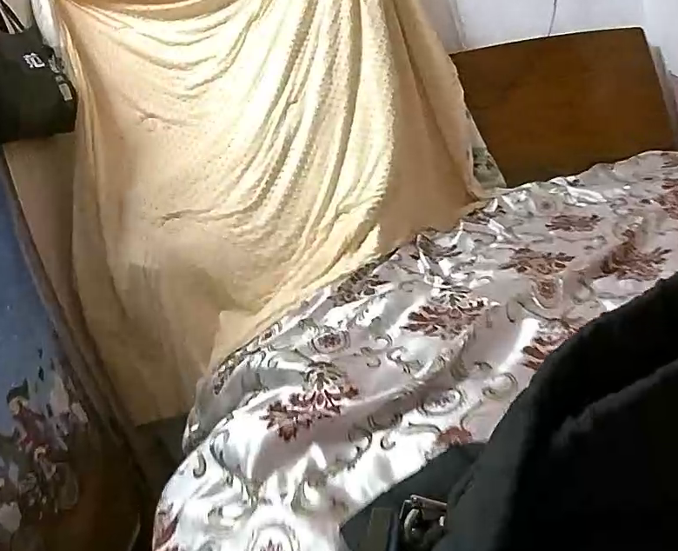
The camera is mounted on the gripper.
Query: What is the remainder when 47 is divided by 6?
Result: Five
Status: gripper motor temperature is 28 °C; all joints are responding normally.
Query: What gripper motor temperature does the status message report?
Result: The reported gripper motor temperature is 28 °C.
Query: How do the spot at pixel <481, 203> and the spot at pixel <52, 255> compare, which is closer to the camera?
Result: spot at pixel <52, 255>
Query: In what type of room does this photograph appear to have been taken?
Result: A bedroom
Query: Looking at this photo, what's the depth of the spot at pixel <481, 119>? Give it in meters.
Result: 1.63
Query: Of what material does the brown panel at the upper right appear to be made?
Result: Wood
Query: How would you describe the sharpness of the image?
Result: Somewhat soft and grainy
Query: I'd like the distance from the camera to the black bag near <19, 83>. Give it in meters.
Result: 1.08
Query: Let me know whether the beige sheet near <267, 149> is farther from the camera than 0.6 m. True or false?
Result: true
